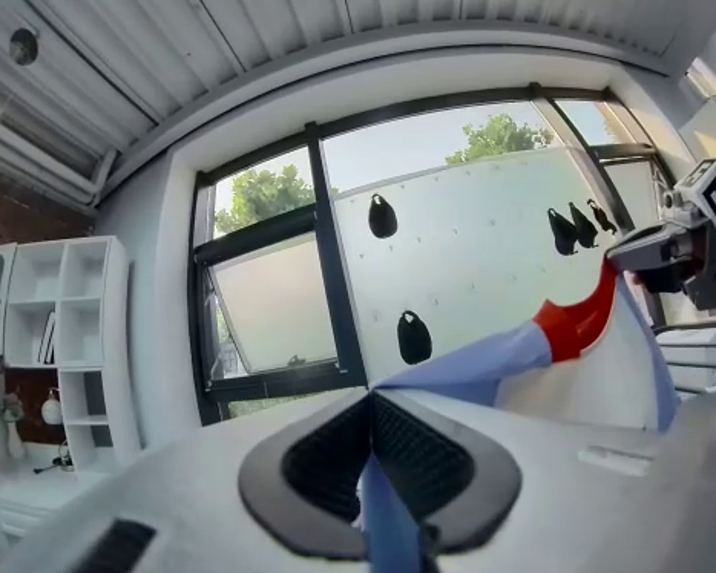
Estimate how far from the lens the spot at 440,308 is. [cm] about 106 cm
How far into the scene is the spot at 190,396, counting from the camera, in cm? about 107 cm
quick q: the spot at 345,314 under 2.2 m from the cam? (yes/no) yes
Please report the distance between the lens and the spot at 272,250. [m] about 1.33 m
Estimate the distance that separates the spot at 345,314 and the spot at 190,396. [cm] about 100 cm
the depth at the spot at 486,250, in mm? about 1062 mm
